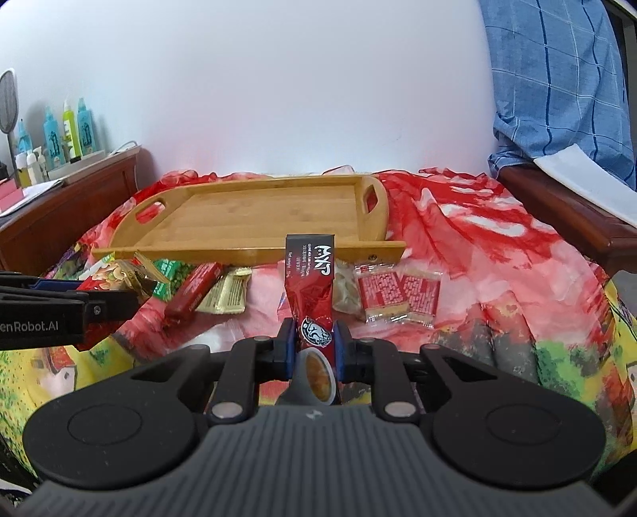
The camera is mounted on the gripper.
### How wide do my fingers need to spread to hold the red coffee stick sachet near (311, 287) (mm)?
~24mm

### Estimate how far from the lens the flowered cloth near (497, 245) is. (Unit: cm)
~30.9cm

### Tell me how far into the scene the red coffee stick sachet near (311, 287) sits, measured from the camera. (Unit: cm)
~16.3cm

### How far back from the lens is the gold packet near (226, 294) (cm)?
~25.2cm

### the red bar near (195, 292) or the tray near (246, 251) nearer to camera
The red bar

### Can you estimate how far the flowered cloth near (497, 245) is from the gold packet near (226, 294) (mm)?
~305mm

